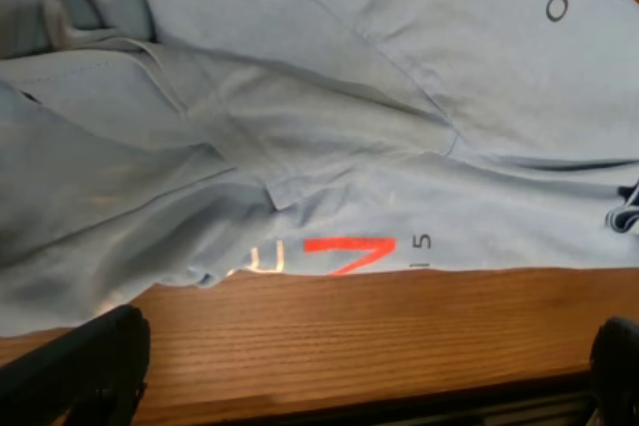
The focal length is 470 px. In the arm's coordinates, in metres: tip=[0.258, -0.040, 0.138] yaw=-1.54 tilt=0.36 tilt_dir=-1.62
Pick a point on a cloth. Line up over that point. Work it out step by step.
Cloth: at (303, 87)
Going straight down, the gripper lands at: (266, 111)
Offset right in the picture ~ 0.017 m
Offset up in the picture ~ 0.007 m
Picture right, in the arm's axes = (cos(yaw), sin(yaw)) = (cos(-1.54), sin(-1.54)) = (0.031, -1.000)
Picture up, in the arm's axes = (-sin(yaw), cos(yaw)) = (1.000, 0.031)
Move = offset right * picture right + offset up * picture up = 0.017 * (0.031, -1.000) + 0.007 * (1.000, 0.031) = (0.008, -0.017) m
Goal = tip + move = (0.258, -0.040) + (0.008, -0.017) = (0.266, -0.057) m
Distance to move = sqrt(0.008**2 + (-0.017)**2) = 0.019 m
Already lined up (within 0.02 m)? 0.019 < 0.02, so yes
